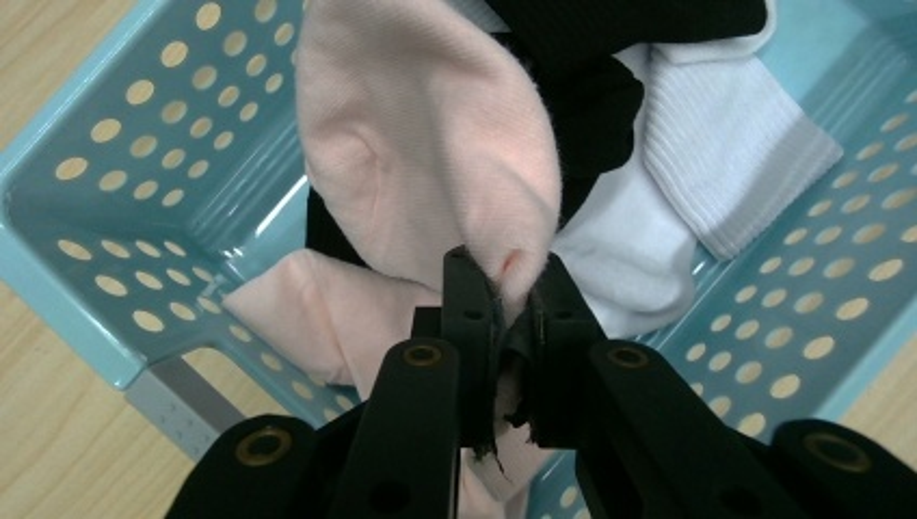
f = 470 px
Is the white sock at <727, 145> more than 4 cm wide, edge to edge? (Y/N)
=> Y
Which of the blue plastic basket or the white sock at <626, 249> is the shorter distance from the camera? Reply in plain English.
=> The blue plastic basket is nearer.
